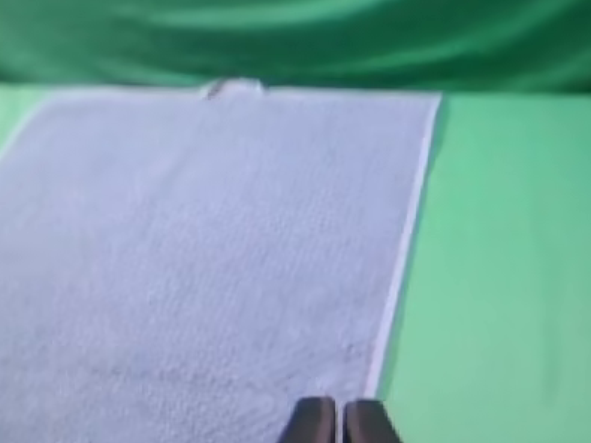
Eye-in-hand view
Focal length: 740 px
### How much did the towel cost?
The photo doesn't show the towel's price, so I can't tell.

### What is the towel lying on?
a green surface

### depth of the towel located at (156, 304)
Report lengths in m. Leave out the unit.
0.534

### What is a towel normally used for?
It is normally used for drying things, such as hands, bodies or dishes.

